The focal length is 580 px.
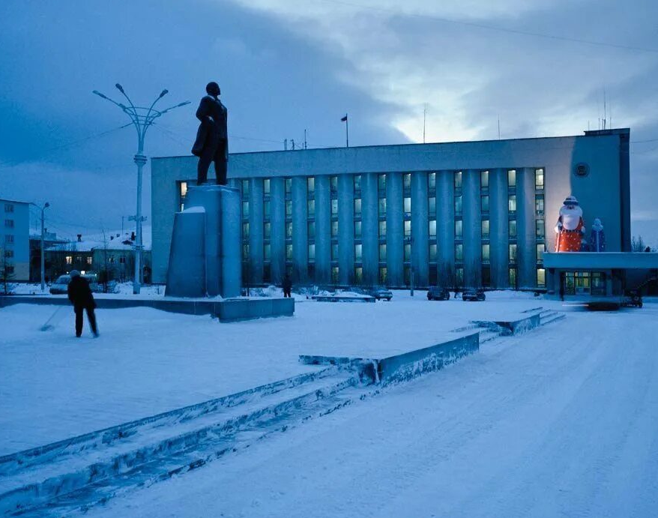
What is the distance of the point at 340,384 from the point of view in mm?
8576

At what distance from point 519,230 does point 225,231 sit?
178 ft

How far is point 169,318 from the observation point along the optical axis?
16.4 m

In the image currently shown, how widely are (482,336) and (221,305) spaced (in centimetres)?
741

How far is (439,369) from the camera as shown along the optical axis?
11034mm

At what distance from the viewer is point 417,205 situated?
69.6 m

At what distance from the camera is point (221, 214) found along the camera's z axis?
59.0ft

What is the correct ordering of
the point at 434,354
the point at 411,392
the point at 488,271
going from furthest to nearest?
the point at 488,271 → the point at 434,354 → the point at 411,392

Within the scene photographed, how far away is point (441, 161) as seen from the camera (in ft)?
225

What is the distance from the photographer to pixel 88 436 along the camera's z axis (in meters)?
5.23

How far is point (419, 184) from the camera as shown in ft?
228

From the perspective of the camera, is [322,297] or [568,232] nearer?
[322,297]

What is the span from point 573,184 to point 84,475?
220 ft

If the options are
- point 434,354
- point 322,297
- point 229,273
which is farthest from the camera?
point 322,297

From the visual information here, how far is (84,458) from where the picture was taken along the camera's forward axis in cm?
499

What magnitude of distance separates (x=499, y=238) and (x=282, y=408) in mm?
63046

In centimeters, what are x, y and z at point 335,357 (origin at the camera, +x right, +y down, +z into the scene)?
(11, 160, 943)

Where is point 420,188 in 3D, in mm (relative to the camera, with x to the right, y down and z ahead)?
(10904, -8428, 69580)

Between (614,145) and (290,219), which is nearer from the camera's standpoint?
(614,145)

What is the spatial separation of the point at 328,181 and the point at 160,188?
2303 cm

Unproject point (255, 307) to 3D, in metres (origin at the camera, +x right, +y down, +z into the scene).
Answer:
(-2.27, 1.52, 18.31)

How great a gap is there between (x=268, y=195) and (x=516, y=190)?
30.9 m

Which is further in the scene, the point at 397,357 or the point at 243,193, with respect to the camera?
the point at 243,193
